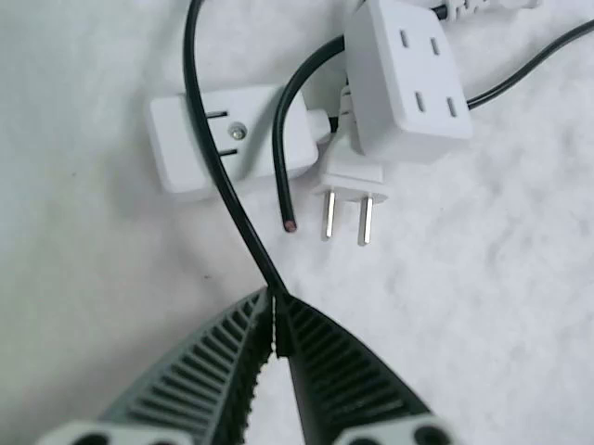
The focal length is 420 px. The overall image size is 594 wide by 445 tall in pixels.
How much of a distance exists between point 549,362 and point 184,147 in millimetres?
139

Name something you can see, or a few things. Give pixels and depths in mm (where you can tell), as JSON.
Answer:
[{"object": "flat socket", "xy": [191, 140], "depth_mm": 119}, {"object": "white table", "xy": [484, 279], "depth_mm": 143}, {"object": "block socket", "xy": [404, 78], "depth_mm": 118}, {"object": "white plug", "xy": [350, 175], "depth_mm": 128}, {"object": "black cable", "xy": [210, 151]}]

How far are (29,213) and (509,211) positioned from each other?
0.510ft

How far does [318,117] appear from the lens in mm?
134

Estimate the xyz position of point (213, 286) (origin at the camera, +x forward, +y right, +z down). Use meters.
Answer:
(0.131, -0.023, 0.021)

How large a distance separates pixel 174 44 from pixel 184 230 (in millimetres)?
61

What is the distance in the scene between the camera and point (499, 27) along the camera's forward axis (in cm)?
15.5

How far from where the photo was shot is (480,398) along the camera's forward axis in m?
0.139

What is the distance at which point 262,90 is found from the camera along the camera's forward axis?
12.9cm

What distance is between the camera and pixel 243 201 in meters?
0.136

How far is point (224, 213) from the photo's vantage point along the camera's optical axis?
0.134m

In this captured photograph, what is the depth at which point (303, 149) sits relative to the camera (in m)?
0.128

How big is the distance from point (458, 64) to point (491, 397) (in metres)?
0.115

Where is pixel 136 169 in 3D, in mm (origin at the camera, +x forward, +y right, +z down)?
(132, -47, -15)

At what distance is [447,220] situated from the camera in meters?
0.143
